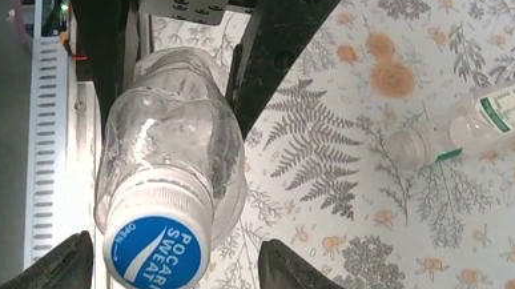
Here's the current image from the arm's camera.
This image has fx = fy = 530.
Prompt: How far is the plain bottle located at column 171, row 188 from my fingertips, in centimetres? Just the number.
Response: 1.8

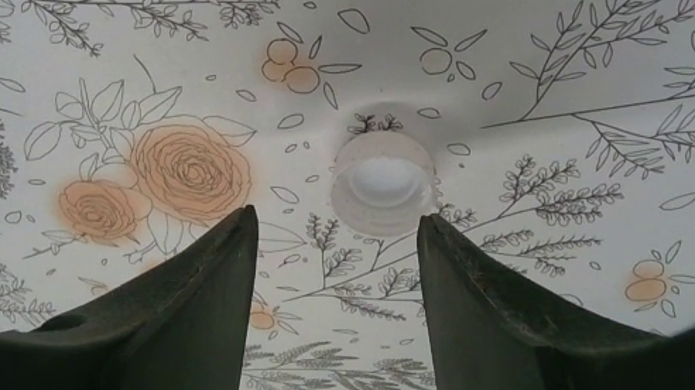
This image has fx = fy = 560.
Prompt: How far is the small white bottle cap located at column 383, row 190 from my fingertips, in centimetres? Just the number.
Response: 2.2

